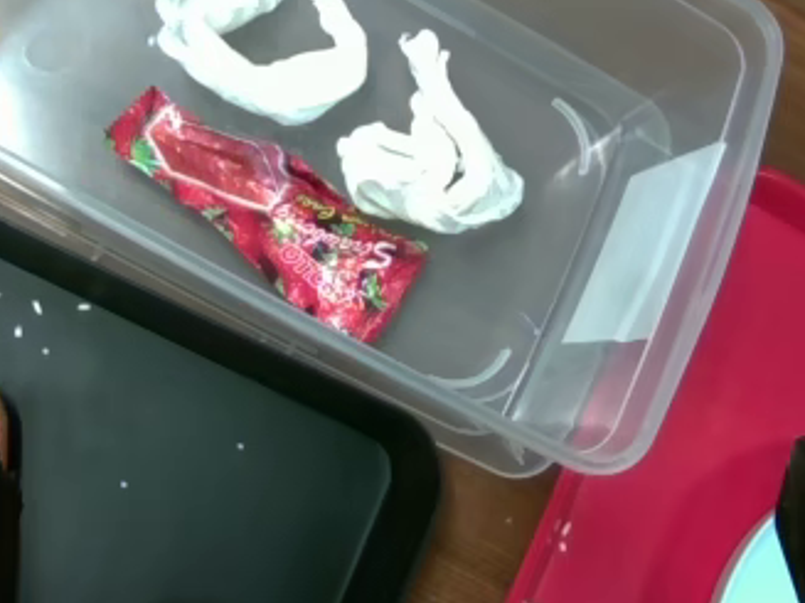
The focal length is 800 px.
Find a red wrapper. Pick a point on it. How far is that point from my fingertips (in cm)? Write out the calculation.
Where the fingertips would meet: pixel (388, 480), depth ≈ 9.5 cm
Red wrapper: pixel (333, 259), depth ≈ 32.2 cm
Ahead = object depth − fingertip depth = 32.2 − 9.5 = 22.7 cm
Right of the fingertips ≈ -2.4 cm
Down from the fingertips ≈ -0.9 cm
Straight-line distance = √(ahead² + right² + down²) = √(22.7² + (-2.4)² + (-0.9)²) = 22.8 cm
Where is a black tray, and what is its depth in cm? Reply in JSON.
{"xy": [230, 478], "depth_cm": 30.6}
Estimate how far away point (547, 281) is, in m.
0.35
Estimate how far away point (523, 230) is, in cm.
35.9
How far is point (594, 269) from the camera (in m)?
0.34
